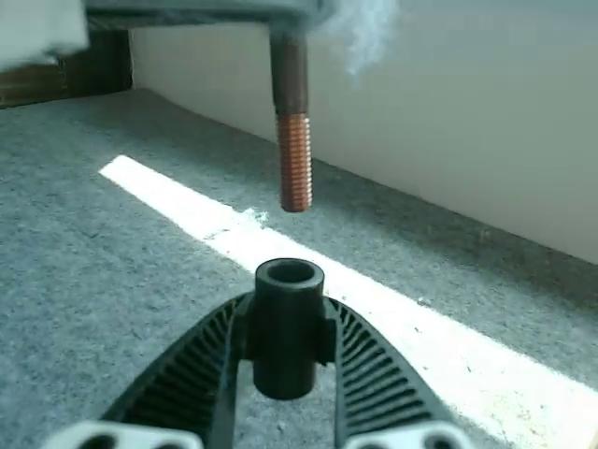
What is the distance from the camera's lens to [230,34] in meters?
0.567

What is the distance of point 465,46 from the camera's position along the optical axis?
0.407 m

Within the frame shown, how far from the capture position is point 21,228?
354 mm

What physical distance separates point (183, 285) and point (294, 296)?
23.1 centimetres

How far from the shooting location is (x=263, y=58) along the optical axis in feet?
1.804

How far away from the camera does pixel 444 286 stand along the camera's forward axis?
1.171 feet

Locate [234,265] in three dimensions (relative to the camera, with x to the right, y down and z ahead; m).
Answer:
(-0.062, 0.033, 0.347)

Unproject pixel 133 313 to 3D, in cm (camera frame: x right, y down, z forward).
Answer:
(-12.1, 6.0, 28.9)

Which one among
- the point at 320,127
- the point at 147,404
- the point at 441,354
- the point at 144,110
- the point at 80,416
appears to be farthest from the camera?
the point at 144,110

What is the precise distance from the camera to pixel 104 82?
2.248 ft

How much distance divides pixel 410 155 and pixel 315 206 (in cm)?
12.9

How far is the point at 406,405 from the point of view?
0.273ft

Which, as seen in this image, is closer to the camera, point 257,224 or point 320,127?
point 257,224

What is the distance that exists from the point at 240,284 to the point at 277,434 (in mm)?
125

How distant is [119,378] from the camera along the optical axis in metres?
0.245

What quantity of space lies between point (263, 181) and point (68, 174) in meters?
0.203

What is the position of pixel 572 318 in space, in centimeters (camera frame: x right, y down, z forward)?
(21.2, 7.5, 34.1)

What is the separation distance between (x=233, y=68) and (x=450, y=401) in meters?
0.501

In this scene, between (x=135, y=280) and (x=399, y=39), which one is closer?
(x=135, y=280)

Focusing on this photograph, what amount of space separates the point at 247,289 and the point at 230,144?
0.296 m

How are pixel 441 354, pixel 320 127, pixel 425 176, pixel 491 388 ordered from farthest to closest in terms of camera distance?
pixel 320 127 > pixel 425 176 > pixel 441 354 > pixel 491 388

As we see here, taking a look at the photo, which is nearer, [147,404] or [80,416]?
[147,404]

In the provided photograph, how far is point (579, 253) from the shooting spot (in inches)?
16.53
